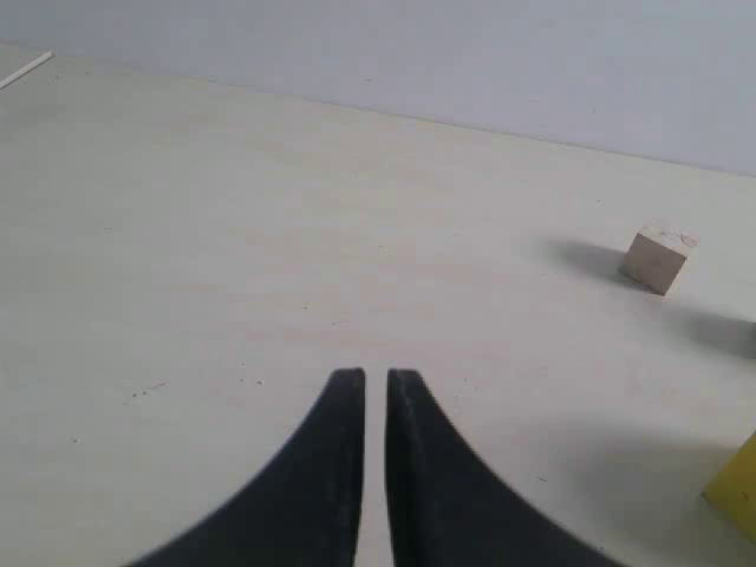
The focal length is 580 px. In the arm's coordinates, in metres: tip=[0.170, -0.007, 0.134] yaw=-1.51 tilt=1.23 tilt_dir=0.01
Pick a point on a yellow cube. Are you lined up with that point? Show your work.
Yellow cube: pixel (738, 489)
Going straight down, the gripper lands: below the image
Gap right in the image ≈ 0.205 m
Gap up in the image ≈ 0.079 m
Image right, in the arm's axes = (cos(yaw), sin(yaw)) = (cos(-1.51), sin(-1.51)) = (0.061, -0.998)
Image up, in the arm's axes = (-sin(yaw), cos(yaw)) = (0.998, 0.061)
Move = gap right · image right + gap up · image up = 0.205 · (0.061, -0.998) + 0.079 · (0.998, 0.061) = (0.091, -0.200) m
New position = tip + move = (0.170, -0.007) + (0.091, -0.200) = (0.261, -0.207) m
Distance to move = √(0.091² + (-0.200)²) = 0.220 m
Lined up (within 0.02 m)? 0.220 ≥ 0.02, so no
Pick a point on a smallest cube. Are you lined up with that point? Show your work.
Smallest cube: pixel (656, 259)
Going straight down, the gripper lands: below the image
Gap right in the image ≈ 0.241 m
Gap up in the image ≈ 0.274 m
Image right, in the arm's axes = (cos(yaw), sin(yaw)) = (cos(-1.51), sin(-1.51)) = (0.061, -0.998)
Image up, in the arm's axes = (-sin(yaw), cos(yaw)) = (0.998, 0.061)
Move = gap right · image right + gap up · image up = 0.241 · (0.061, -0.998) + 0.274 · (0.998, 0.061) = (0.288, -0.224) m
New position = tip + move = (0.170, -0.007) + (0.288, -0.224) = (0.458, -0.231) m
Distance to move = √(0.288² + (-0.224)²) = 0.365 m
Lined up (within 0.02 m)? 0.365 ≥ 0.02, so no
